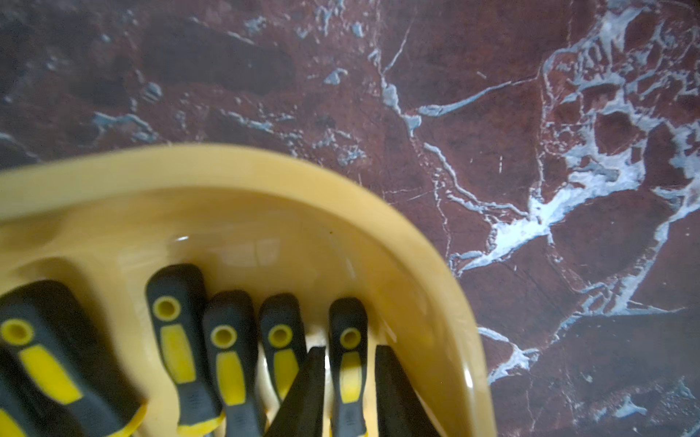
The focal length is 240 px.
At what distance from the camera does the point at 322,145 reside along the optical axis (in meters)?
0.102

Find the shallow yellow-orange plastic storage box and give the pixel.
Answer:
(265, 166)

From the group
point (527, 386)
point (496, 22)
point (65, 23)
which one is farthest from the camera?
point (527, 386)

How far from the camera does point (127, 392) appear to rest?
9.3 centimetres

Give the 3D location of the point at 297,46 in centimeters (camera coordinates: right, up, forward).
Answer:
(-2.0, 6.3, 9.6)

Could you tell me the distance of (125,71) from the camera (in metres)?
0.088

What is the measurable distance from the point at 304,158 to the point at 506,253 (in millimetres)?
108

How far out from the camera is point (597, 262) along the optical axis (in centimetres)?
13.3

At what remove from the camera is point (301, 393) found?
0.069 meters

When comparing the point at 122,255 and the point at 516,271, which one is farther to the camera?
the point at 516,271

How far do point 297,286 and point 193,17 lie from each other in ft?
0.333

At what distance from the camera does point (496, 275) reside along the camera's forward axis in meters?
0.124

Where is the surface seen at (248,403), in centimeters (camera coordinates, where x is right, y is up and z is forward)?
(-3.8, -6.6, 9.2)

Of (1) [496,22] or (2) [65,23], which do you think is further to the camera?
(1) [496,22]

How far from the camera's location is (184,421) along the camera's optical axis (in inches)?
3.59

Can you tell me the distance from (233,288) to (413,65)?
11.3cm

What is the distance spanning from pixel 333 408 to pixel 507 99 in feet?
0.476

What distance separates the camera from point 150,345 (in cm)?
9.5
